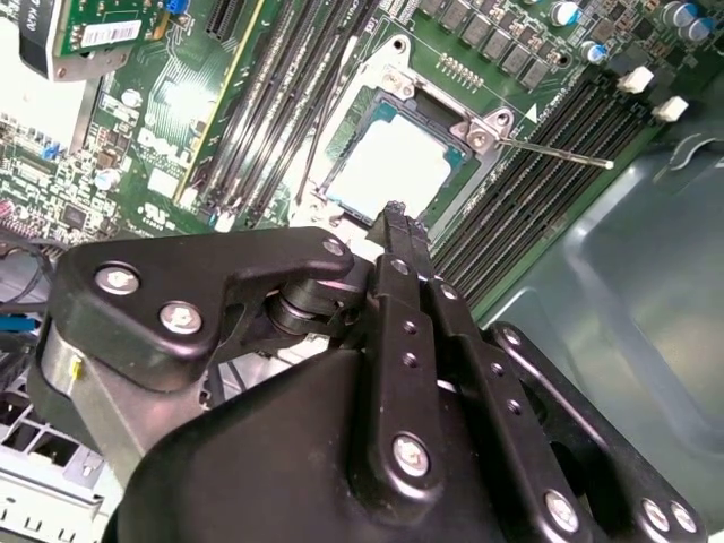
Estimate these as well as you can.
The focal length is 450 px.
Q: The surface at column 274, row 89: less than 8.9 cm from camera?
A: No.
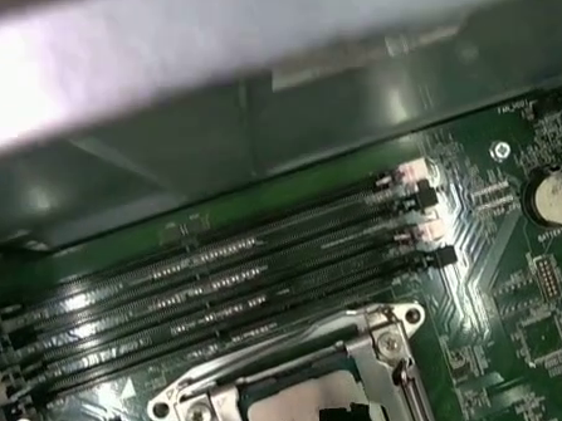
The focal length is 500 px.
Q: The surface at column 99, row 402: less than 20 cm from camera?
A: Yes.
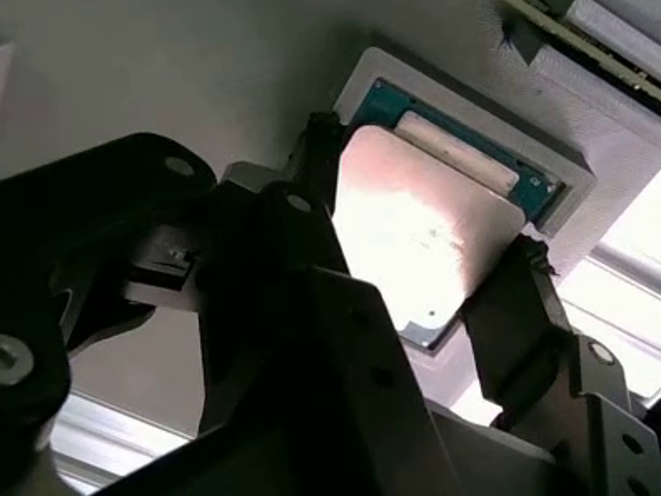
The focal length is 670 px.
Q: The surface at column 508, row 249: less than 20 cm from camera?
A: Yes.
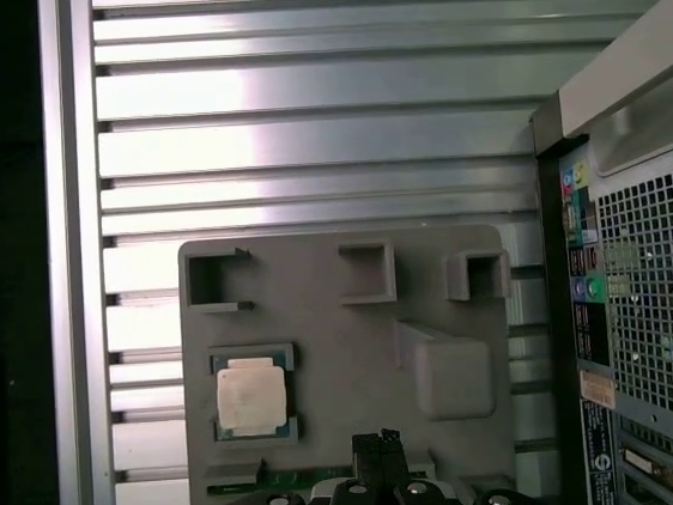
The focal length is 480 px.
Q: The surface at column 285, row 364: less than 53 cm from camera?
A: Yes.
